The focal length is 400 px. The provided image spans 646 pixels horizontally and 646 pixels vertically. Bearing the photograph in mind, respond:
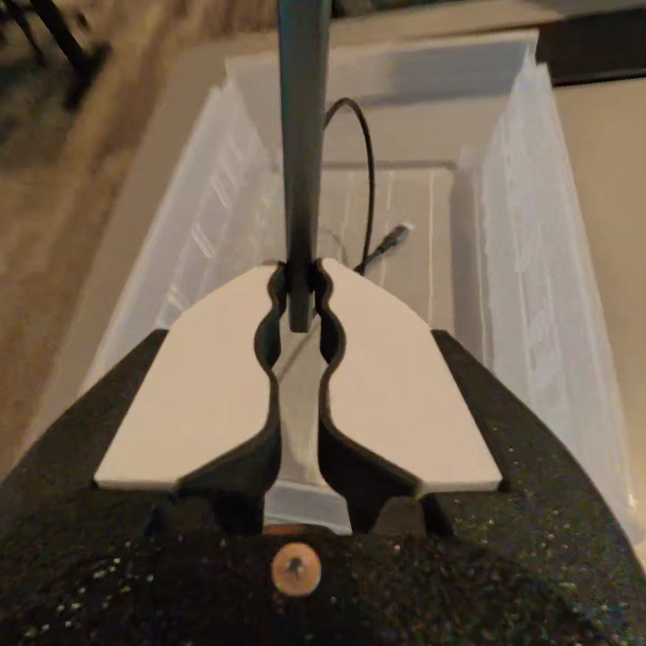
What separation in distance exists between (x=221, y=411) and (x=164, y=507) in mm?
18

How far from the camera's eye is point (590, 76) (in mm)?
371

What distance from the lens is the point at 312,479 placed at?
248mm

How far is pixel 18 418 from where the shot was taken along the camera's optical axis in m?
1.144

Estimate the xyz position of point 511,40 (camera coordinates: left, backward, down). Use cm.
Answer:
(-11.9, -25.1, -18.1)

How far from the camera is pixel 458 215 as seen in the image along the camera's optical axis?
31.9 cm

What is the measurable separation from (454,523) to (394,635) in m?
0.019

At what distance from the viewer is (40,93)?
197.0 cm

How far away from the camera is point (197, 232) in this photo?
0.250 metres

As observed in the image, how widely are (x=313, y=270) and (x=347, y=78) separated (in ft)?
0.760

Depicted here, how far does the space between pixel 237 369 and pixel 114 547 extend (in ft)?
0.121

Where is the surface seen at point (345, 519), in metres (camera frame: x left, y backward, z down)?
(-0.010, -0.219, 0.103)

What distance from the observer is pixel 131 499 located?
6.1 cm

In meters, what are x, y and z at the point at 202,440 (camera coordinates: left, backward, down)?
(0.021, -0.069, 0.020)

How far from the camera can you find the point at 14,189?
163.0 centimetres

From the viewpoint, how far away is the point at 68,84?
6.473 feet

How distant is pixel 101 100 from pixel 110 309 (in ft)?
6.939

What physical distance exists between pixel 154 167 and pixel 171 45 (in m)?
2.193
